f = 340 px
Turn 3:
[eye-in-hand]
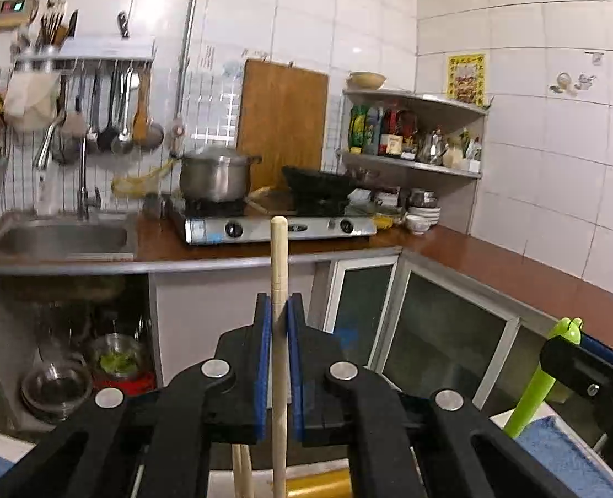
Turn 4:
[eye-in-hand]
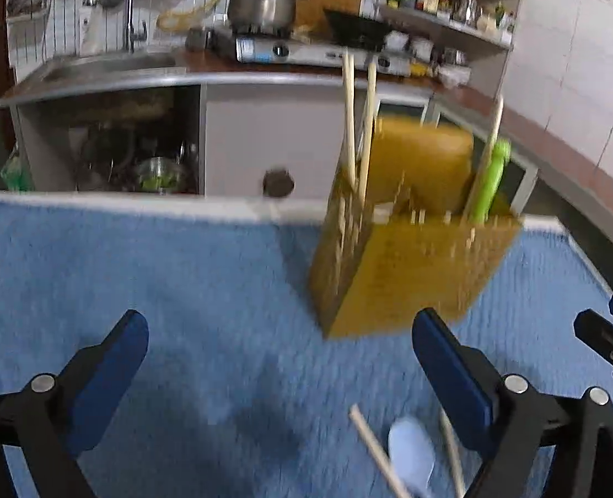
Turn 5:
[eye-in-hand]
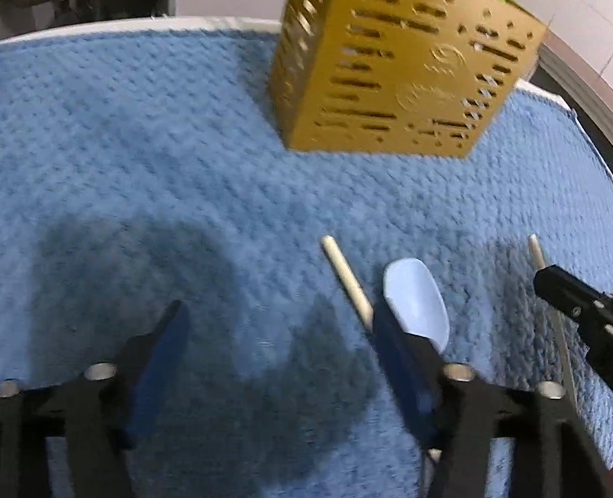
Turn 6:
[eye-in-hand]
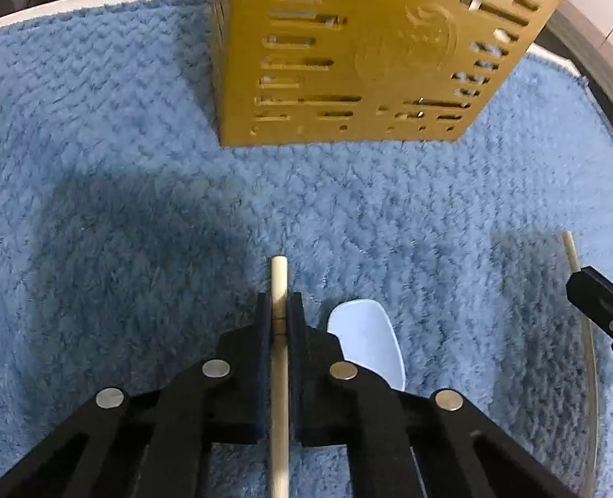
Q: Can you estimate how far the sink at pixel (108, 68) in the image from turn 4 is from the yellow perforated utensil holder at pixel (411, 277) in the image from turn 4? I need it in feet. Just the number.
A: 3.6
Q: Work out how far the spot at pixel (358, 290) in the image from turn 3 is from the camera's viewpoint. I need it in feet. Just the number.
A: 4.2
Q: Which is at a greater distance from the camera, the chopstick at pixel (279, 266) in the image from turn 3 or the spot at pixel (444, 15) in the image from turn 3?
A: spot at pixel (444, 15) in the image from turn 3
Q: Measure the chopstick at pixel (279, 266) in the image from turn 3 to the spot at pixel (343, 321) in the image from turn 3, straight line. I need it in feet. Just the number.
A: 4.0
